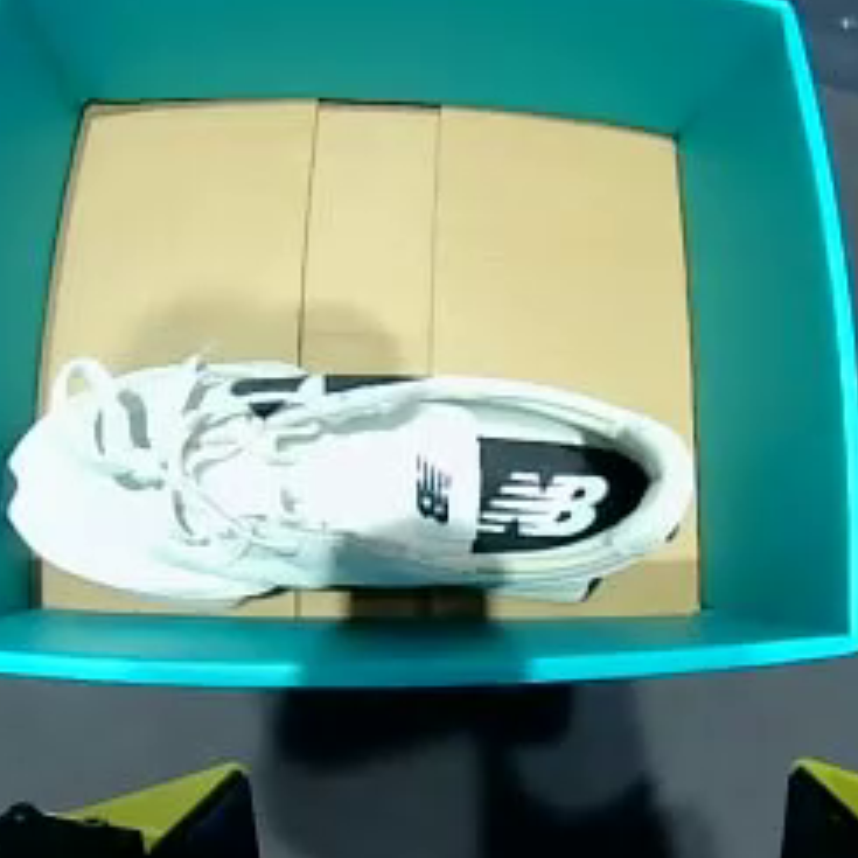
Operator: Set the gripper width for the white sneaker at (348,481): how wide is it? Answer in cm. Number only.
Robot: 7.7
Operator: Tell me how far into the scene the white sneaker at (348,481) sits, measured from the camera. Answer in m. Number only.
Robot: 0.268
